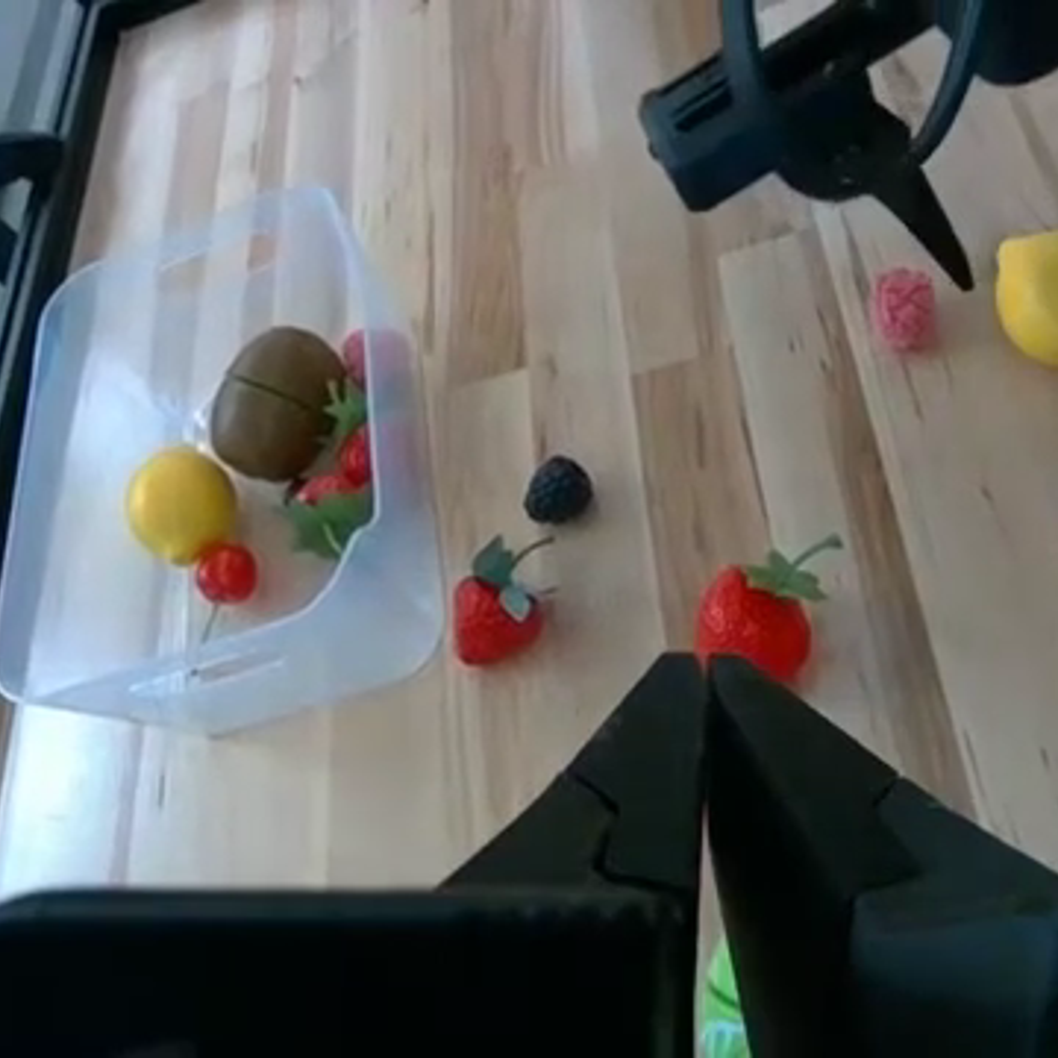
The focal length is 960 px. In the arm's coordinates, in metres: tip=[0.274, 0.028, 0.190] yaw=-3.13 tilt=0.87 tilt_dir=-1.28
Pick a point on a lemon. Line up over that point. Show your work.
Lemon: at (180, 504)
Spot straight below the gripper: (878, 902)
Gap right in the picture ≈ -0.253 m
Gap up in the picture ≈ 0.155 m
Picture right, in the arm's axes = (cos(yaw), sin(yaw)) = (cos(-3.13), sin(-3.13)) = (-1.000, -0.012)
Picture up, in the arm's axes = (-sin(yaw), cos(yaw)) = (0.012, -1.000)
Move = gap right * picture right + gap up * picture up = -0.253 * (-1.000, -0.012) + 0.155 * (0.012, -1.000) = (0.255, -0.152) m
New position = tip + move = (0.274, 0.028) + (0.255, -0.152) = (0.529, -0.124) m
Distance to move = sqrt(0.255^2 + (-0.152)^2) = 0.297 m
Lined up before moving (within 0.02 m)? 0.297 >= 0.02, so no
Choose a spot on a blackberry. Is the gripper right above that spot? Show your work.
Blackberry: at (559, 489)
Spot straight below the gripper: (878, 902)
Gap right in the picture ≈ -0.095 m
Gap up in the picture ≈ 0.144 m
Picture right, in the arm's axes = (cos(yaw), sin(yaw)) = (cos(-3.13), sin(-3.13)) = (-1.000, -0.012)
Picture up, in the arm's axes = (-sin(yaw), cos(yaw)) = (0.012, -1.000)
Move = gap right * picture right + gap up * picture up = -0.095 * (-1.000, -0.012) + 0.144 * (0.012, -1.000) = (0.097, -0.143) m
New position = tip + move = (0.274, 0.028) + (0.097, -0.143) = (0.371, -0.115) m
Distance to move = sqrt(0.097^2 + (-0.143)^2) = 0.173 m
Lined up (within 0.02 m)? 0.173 >= 0.02, so no
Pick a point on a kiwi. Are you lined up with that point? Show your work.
Kiwi: at (274, 398)
Spot straight below the gripper: (878, 902)
Gap right in the picture ≈ -0.212 m
Gap up in the picture ≈ 0.193 m
Picture right, in the arm's axes = (cos(yaw), sin(yaw)) = (cos(-3.13), sin(-3.13)) = (-1.000, -0.012)
Picture up, in the arm's axes = (-sin(yaw), cos(yaw)) = (0.012, -1.000)
Move = gap right * picture right + gap up * picture up = -0.212 * (-1.000, -0.012) + 0.193 * (0.012, -1.000) = (0.214, -0.190) m
New position = tip + move = (0.274, 0.028) + (0.214, -0.190) = (0.488, -0.162) m
Distance to move = sqrt(0.214^2 + (-0.190)^2) = 0.286 m
Lined up (within 0.02 m)? 0.286 >= 0.02, so no
